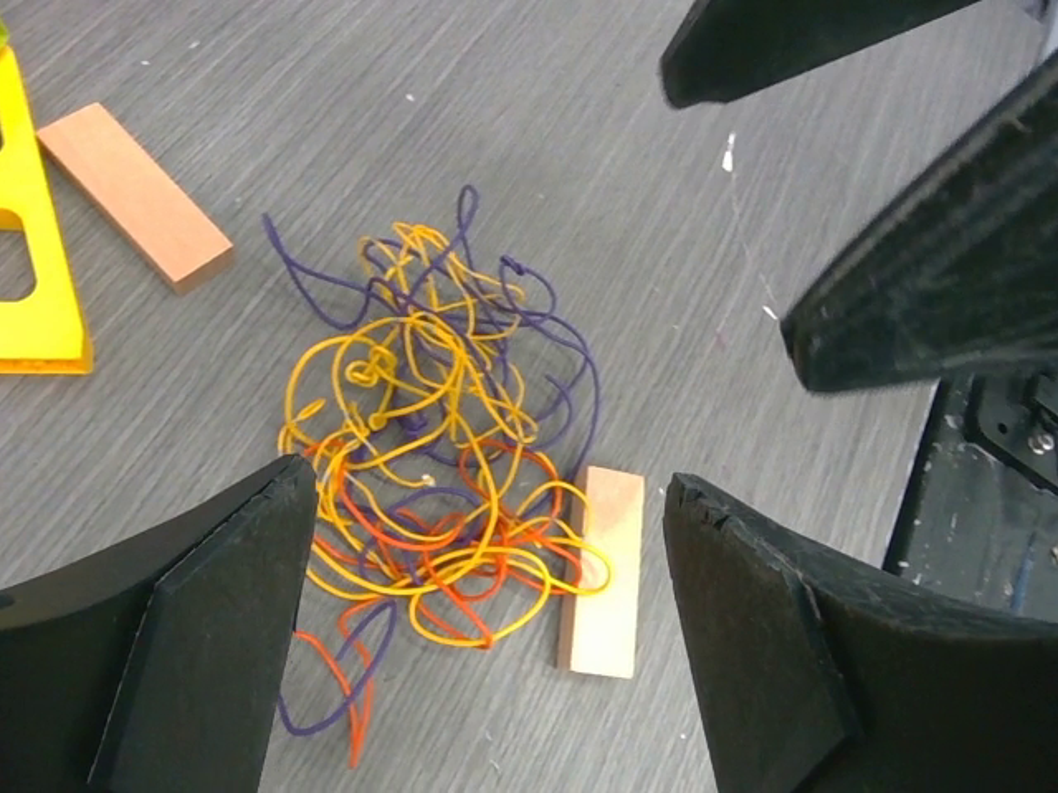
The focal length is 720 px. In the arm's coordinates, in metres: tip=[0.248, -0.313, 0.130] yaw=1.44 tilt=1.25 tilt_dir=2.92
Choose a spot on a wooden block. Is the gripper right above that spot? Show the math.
Wooden block: pixel (109, 166)
Spot straight below the gripper: (406, 561)
Gap right in the picture ≈ -0.116 m
Gap up in the picture ≈ 0.134 m
Picture right, in the arm's axes = (cos(yaw), sin(yaw)) = (cos(1.44), sin(1.44)) = (0.130, 0.991)
Picture up, in the arm's axes = (-sin(yaw), cos(yaw)) = (-0.991, 0.130)
Move = gap right × picture right + gap up × picture up = -0.116 × (0.130, 0.991) + 0.134 × (-0.991, 0.130) = (-0.148, -0.098) m
Target = tip + move = (0.248, -0.313) + (-0.148, -0.098) = (0.100, -0.411) m
Distance to move = √((-0.148)² + (-0.098)²) = 0.178 m
Lined up (within 0.02 m)? 0.178 ≥ 0.02, so no
